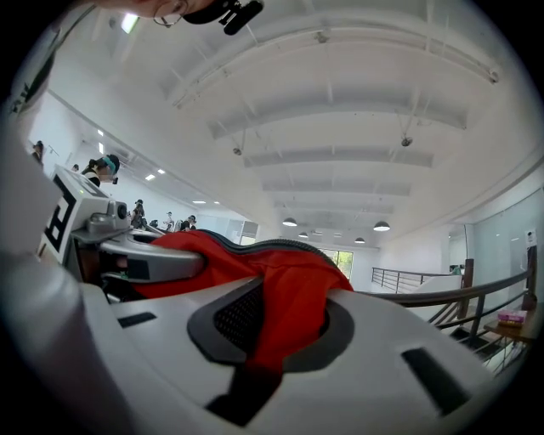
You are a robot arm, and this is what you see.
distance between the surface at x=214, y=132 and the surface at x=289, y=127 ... 193 cm.
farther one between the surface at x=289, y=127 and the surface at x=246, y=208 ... The surface at x=246, y=208.
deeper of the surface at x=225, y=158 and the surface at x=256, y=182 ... The surface at x=256, y=182.
